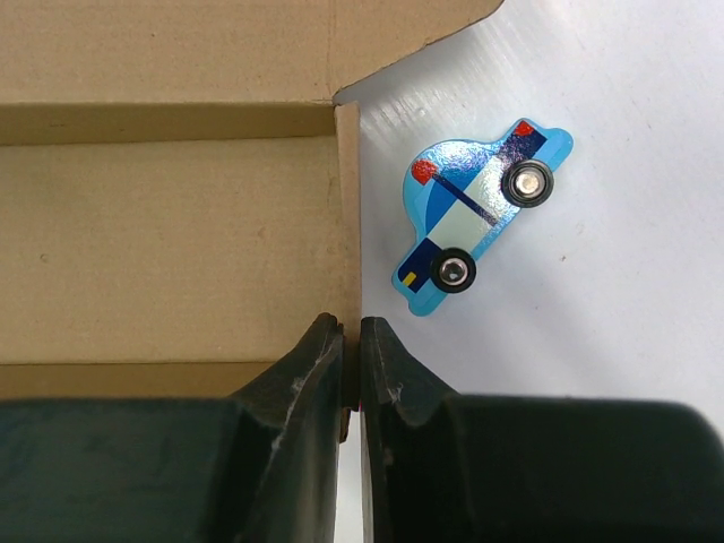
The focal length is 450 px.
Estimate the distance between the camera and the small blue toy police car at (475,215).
Roughly 0.156 m.

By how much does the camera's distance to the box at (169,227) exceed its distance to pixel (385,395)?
Roughly 0.097 m.

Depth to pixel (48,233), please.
Roughly 0.180 m.

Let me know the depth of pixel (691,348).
Roughly 0.184 m.

